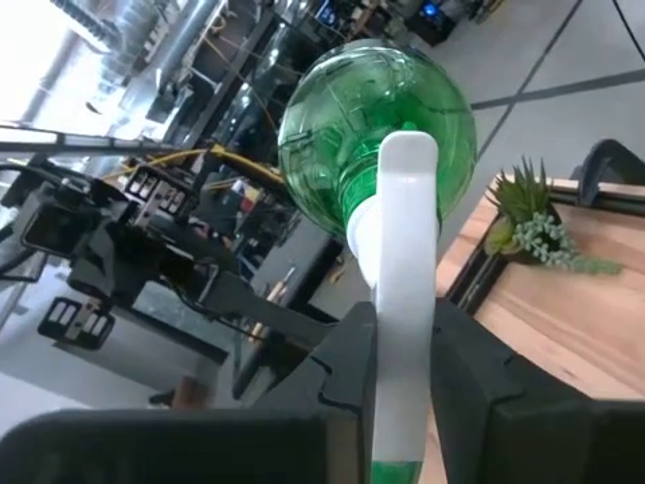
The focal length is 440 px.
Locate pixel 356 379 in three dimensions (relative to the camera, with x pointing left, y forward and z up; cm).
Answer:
(-0.5, 6.5, -2.1)

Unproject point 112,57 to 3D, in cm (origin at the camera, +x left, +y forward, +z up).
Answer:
(210.0, 452.9, 185.6)

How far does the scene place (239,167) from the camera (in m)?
1.471

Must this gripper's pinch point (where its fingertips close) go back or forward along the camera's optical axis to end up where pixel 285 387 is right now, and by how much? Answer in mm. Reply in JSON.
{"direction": "back", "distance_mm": 44}

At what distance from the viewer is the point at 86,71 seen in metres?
4.380

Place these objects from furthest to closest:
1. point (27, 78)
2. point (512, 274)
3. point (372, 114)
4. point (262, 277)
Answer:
point (27, 78) → point (262, 277) → point (512, 274) → point (372, 114)

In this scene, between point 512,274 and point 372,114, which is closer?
point 372,114

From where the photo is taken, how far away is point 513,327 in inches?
22.83

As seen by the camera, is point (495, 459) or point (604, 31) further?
point (604, 31)

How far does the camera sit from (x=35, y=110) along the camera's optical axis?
4025 mm

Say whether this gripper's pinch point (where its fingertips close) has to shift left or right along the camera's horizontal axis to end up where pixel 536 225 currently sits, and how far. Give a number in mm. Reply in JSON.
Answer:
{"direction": "right", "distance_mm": 259}

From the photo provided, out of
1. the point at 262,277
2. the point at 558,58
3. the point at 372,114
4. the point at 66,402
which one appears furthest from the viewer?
the point at 66,402

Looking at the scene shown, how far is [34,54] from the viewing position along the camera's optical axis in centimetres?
380.0

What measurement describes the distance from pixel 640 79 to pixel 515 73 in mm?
1245

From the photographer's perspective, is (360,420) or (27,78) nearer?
(360,420)

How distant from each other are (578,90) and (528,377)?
267.9 cm

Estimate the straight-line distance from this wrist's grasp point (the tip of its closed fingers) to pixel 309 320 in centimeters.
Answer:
57.0

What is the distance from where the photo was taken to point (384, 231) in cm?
10.2

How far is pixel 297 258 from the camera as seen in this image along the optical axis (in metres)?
1.252

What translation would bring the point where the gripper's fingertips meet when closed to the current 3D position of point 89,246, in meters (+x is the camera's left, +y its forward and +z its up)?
(0.234, 0.311, 0.015)

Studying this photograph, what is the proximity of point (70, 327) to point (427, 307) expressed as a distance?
41.9 cm

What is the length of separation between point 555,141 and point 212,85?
412.0cm

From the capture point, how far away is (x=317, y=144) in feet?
0.550

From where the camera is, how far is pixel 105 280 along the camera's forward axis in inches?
15.45

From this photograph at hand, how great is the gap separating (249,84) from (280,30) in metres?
0.775

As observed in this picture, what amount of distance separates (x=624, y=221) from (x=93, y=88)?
5039 millimetres

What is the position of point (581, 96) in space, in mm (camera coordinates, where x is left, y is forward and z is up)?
(-1368, 2186, 772)
